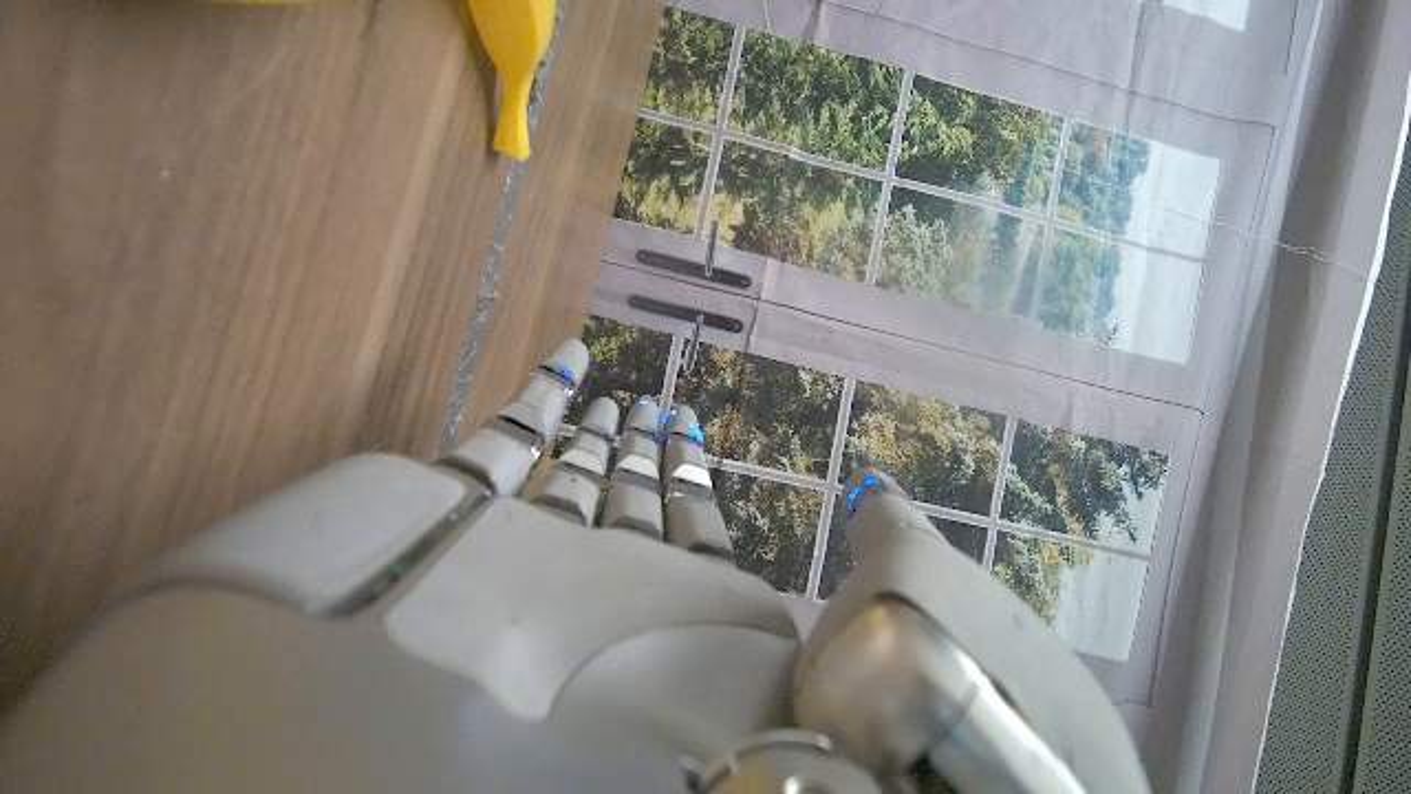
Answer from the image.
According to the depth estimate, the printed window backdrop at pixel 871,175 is 55.4 centimetres from the camera.
